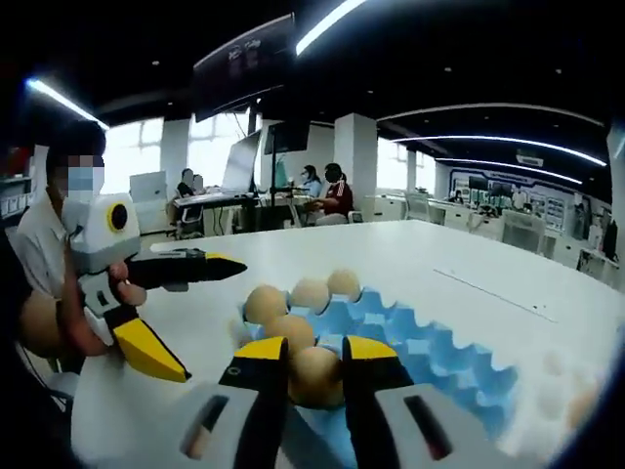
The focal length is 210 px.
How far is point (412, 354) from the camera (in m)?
0.122
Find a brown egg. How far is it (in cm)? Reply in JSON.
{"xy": [344, 282], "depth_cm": 22.5}
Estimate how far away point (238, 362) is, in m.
0.070
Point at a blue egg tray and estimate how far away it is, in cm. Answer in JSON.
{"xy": [463, 373], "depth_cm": 9.4}
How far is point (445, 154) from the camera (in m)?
4.888
